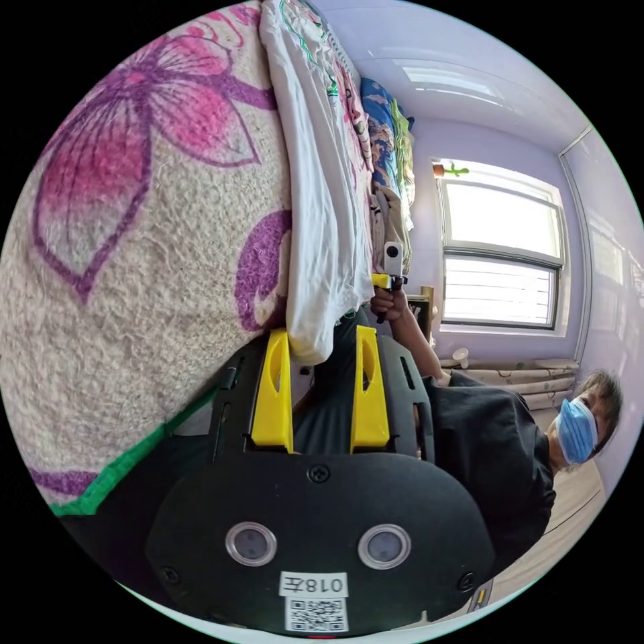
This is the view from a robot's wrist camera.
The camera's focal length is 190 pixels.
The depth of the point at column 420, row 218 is 155.5 cm.
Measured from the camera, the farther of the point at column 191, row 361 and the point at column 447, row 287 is the point at column 447, row 287.
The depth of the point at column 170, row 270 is 5.8 cm.
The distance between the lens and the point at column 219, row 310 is 9.1 cm.
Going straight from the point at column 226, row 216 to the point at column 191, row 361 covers 7.4 cm.
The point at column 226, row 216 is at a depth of 7.4 cm.
